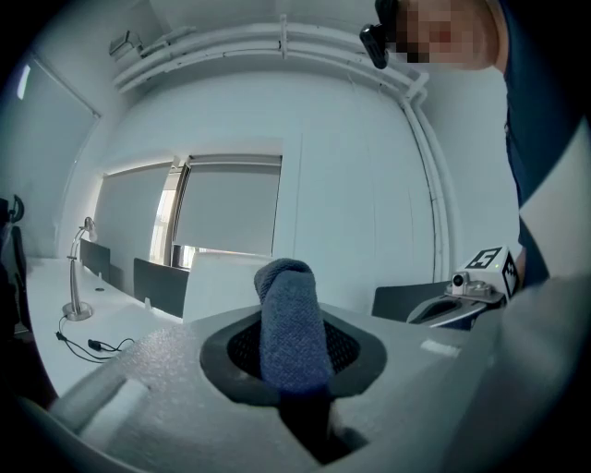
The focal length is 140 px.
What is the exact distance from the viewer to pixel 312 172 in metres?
0.70

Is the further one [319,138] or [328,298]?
[319,138]

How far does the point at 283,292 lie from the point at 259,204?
83.8 cm

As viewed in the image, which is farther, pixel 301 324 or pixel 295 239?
pixel 295 239

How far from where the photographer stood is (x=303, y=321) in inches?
2.42

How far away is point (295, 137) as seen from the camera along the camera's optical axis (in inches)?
28.49

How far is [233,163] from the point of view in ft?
2.82

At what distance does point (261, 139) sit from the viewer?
726 mm

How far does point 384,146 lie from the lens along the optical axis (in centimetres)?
76.7

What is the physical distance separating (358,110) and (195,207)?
1.40 meters

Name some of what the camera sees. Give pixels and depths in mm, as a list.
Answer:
- cloth [291, 319]: 62 mm

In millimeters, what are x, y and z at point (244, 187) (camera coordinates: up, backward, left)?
(313, -863, 334)

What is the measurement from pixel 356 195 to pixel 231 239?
77.7 centimetres

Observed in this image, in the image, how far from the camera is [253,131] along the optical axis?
0.71 m

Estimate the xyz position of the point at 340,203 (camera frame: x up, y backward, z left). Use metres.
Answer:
(0.158, -0.689, -0.233)

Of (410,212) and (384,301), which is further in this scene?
(410,212)

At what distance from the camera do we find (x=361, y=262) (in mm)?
657

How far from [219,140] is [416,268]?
1.45 meters
